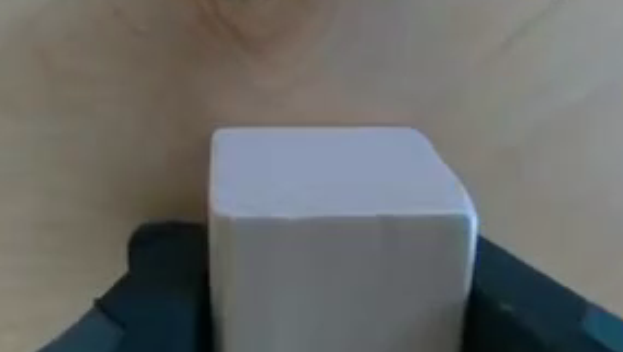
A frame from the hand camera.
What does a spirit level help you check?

It helps you check whether a surface is perfectly horizontal or vertical.

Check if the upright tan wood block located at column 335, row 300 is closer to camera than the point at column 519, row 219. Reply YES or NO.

YES

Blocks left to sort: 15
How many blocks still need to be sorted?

There are 15 blocks left to sort.

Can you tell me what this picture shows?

A robot gripper's dark fingers are on either side of a pale block with rounded edges, above a light wood-grain surface.

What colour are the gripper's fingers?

Mostly black or very dark

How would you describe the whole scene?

A pale, box-shaped block fills the lower middle of the view, with a dark gripper finger on each side of it. Behind it is a plain, light brown surface with a soft wood grain. The picture is a little blurry and nothing else is lying around.

